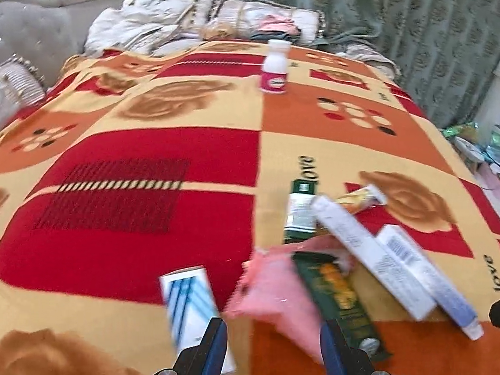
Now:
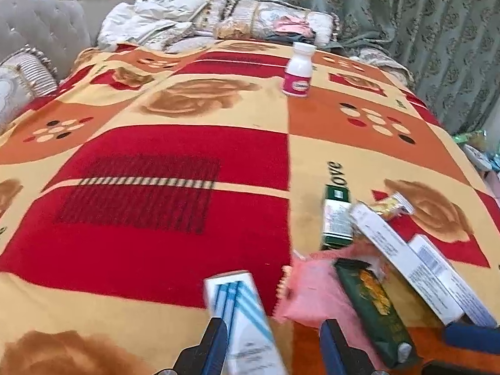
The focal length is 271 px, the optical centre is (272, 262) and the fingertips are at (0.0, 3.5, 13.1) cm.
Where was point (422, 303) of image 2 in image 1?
[389, 295]
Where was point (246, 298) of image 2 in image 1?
[198, 294]
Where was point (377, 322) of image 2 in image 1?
[337, 316]
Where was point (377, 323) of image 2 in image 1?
[337, 318]
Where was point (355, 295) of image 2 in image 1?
[314, 288]
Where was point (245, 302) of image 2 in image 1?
[196, 298]
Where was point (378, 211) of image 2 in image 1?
[346, 203]
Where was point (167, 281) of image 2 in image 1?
[132, 279]
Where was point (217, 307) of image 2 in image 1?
[170, 303]
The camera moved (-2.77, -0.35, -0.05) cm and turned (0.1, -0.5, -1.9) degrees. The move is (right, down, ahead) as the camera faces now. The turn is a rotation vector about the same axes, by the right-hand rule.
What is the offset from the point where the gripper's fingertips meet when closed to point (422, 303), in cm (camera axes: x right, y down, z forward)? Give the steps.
Same point in image 1: (389, 295)
Lens distortion: too large to triangulate
Depth: about 21.2 cm
Right of the camera: about 13.2 cm
Down from the camera: about 3.6 cm
Offset = (right, down, depth) - fingertips = (13.2, 3.6, 21.2) - (0.0, 3.5, 13.1) = (13.2, 0.1, 8.1) cm
Between the fingers? no
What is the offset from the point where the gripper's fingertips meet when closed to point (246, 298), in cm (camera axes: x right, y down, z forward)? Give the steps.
Same point in image 1: (198, 294)
Lens distortion: small
With the camera's turn undone = (198, 294) rotated by (-0.1, 0.5, 1.9) degrees = (199, 292)
Parallax in x = 199 - 246 = -47 px
Pixels from centre = 199 - 272 = -73 px
Depth = (focal length * move right - pixels from centre * move ahead) / parallax = (271 * (-2.77) - (-73) * (-0.05)) / (-47) = (-750.67 - 3.65) / (-47) = -754.32 / (-47) = 16.0 cm
Right of the camera = (x - centre x) * depth / focal length = (246 - 272) * 16.0 / 271 = -1.5 cm
Down from the camera = (y - centre y) * depth / focal length = (298 - 262) * 16.0 / 271 = 2.1 cm
Offset = (right, down, depth) - fingertips = (-1.5, 2.1, 16.0) - (0.0, 3.5, 13.1) = (-1.5, -1.4, 2.9) cm
Between the fingers? no
